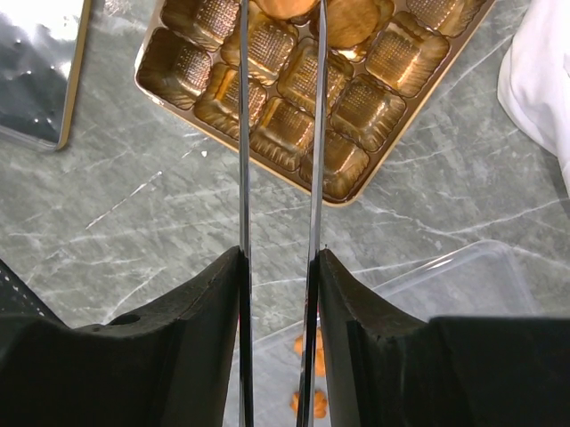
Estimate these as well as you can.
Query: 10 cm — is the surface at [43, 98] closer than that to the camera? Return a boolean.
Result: False
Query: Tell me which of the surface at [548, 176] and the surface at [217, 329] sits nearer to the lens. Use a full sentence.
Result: Between the surface at [548, 176] and the surface at [217, 329], the one more in the foreground is the surface at [217, 329].
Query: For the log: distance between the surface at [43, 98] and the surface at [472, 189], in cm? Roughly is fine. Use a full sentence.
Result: From the surface at [43, 98] to the surface at [472, 189] it is 39 cm.
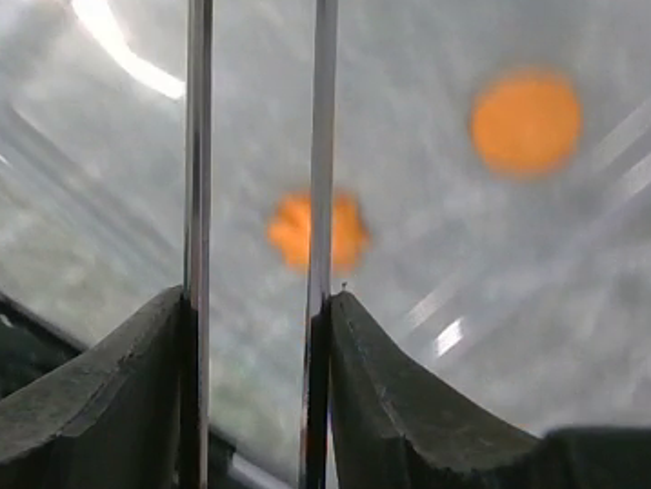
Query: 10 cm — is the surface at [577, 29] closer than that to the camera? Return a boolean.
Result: False
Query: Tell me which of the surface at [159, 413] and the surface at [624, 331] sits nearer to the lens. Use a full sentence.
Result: Between the surface at [159, 413] and the surface at [624, 331], the one more in the foreground is the surface at [159, 413].
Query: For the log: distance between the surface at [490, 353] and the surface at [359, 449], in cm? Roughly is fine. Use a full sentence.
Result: From the surface at [490, 353] to the surface at [359, 449] it is 27 cm.
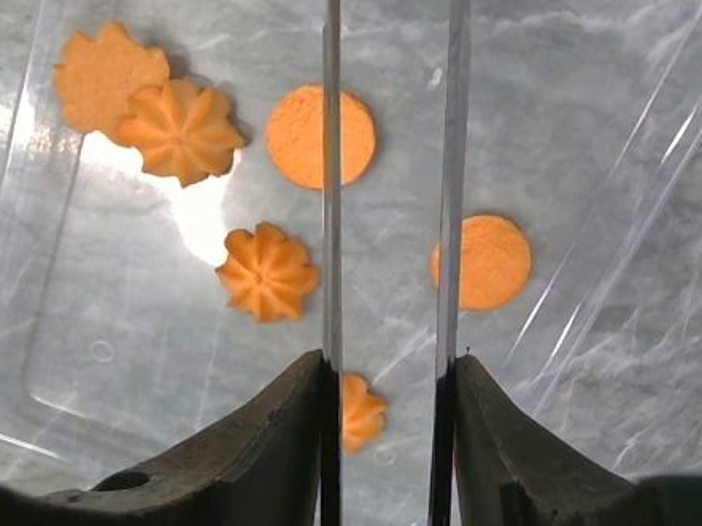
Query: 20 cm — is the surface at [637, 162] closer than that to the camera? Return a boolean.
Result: False
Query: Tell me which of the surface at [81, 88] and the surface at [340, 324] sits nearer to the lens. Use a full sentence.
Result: Between the surface at [81, 88] and the surface at [340, 324], the one more in the foreground is the surface at [81, 88].
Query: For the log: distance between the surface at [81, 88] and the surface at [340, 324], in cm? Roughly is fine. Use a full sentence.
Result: From the surface at [81, 88] to the surface at [340, 324] it is 14 cm.
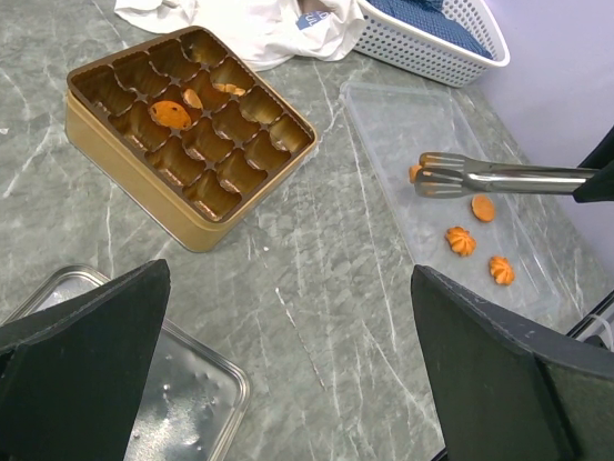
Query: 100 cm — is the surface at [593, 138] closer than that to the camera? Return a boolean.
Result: True
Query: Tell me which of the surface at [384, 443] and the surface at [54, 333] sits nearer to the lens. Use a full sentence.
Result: Between the surface at [384, 443] and the surface at [54, 333], the one more in the foreground is the surface at [54, 333].
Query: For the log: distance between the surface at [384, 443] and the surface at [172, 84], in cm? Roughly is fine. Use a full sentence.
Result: From the surface at [384, 443] to the surface at [172, 84] it is 40 cm.
